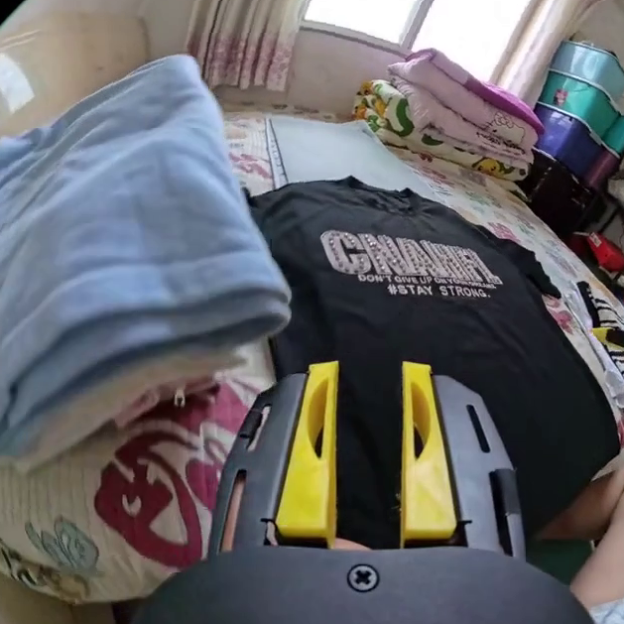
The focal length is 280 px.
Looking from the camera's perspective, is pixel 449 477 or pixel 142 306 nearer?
pixel 449 477

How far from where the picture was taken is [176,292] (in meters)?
0.122

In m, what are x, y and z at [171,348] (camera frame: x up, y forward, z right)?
(-0.015, 0.125, -0.067)

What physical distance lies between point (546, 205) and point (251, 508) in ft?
7.296

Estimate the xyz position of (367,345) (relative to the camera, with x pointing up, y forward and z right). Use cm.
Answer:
(-3.8, 31.2, 6.3)

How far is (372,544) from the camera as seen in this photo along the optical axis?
0.565ft

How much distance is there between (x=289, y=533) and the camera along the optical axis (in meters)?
0.054

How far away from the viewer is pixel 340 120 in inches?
59.85

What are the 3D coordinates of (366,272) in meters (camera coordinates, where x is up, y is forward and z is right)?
(0.060, 0.407, 0.079)

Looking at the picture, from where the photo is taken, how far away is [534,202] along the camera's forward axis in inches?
55.36

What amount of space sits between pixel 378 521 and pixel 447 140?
1478mm

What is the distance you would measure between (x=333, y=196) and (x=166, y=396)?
19.34 inches

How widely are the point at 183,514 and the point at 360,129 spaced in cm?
156.3

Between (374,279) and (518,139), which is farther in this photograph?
(518,139)

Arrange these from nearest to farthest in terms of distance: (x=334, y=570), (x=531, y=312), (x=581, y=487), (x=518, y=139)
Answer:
(x=334, y=570), (x=581, y=487), (x=531, y=312), (x=518, y=139)

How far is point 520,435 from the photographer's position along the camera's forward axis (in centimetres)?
25.3

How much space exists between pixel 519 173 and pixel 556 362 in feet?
4.748

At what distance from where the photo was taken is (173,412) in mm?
232

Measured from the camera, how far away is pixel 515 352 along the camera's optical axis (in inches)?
13.81

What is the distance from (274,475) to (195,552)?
0.180 m

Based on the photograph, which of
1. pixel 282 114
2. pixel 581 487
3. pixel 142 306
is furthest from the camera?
pixel 282 114

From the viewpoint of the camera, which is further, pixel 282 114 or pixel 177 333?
pixel 282 114

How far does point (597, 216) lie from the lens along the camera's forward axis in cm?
140.4
